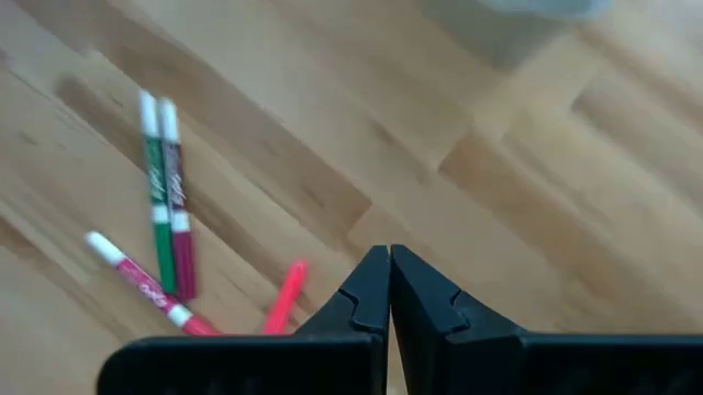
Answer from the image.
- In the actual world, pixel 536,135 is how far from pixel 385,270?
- approx. 0.205 m
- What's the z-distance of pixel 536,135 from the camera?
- approx. 0.244 m
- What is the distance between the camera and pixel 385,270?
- approx. 0.085 m
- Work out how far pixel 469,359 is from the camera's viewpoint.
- approx. 0.050 m
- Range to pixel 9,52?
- approx. 0.258 m
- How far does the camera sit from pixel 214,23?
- approx. 0.255 m
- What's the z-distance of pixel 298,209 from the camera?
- approx. 0.245 m
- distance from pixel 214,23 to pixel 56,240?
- approx. 0.190 m
